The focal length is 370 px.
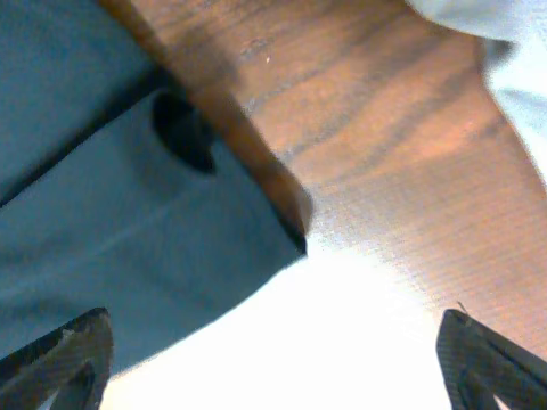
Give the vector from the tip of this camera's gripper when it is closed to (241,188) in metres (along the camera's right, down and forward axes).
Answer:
(-0.014, -0.042, 0.069)

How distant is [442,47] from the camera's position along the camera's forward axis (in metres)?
0.140

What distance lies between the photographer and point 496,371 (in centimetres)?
7.7

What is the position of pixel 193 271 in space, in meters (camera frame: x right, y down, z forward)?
(-0.039, 0.032, 0.180)

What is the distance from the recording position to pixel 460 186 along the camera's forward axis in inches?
6.22

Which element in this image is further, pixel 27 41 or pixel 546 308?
pixel 546 308

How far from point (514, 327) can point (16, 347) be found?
0.866 feet

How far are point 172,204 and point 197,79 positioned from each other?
0.056m

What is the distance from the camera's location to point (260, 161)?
161 millimetres

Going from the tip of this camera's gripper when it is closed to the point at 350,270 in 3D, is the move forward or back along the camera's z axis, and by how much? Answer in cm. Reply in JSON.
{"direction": "forward", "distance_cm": 8.1}

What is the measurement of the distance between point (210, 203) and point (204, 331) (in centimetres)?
7.4

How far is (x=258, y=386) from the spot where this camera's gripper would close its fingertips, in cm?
12.9

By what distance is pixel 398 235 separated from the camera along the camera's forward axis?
168mm

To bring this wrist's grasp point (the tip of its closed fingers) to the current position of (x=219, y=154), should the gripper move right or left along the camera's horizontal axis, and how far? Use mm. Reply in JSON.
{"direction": "left", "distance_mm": 23}

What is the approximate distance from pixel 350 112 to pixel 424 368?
138mm

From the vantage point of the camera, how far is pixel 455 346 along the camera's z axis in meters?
0.095

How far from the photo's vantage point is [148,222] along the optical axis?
17.2cm

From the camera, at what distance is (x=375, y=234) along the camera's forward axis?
169 mm

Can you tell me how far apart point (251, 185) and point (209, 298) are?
0.210ft

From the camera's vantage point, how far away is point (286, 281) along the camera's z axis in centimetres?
18.1

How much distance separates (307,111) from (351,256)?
70 millimetres

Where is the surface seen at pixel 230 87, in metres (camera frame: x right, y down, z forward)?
(-0.018, -0.048, 0.151)

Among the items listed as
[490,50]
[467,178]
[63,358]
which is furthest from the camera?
[467,178]

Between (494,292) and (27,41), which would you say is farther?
(494,292)

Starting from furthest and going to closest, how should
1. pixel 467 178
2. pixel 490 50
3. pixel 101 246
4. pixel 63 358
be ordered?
pixel 101 246 → pixel 467 178 → pixel 490 50 → pixel 63 358

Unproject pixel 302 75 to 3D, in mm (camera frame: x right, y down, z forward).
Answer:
(12, -52, 148)

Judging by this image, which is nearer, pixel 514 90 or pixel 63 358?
pixel 63 358
